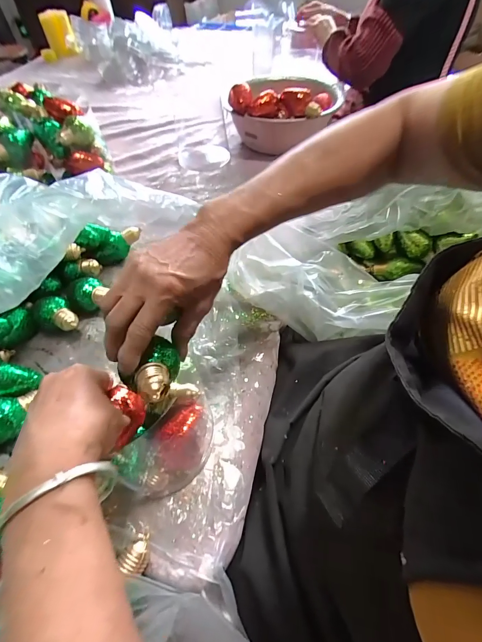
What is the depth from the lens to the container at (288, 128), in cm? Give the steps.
Opposite edges: (228, 103), (341, 103)
Physical span across the line of sight ~ 27.4 cm
Apparent span = 341 - 228 = 113 px
Focal length ~ 320 px
Distance from the camera = focal length * physical span / apparent span = 320 * 27.4 / 113 = 77.6 cm
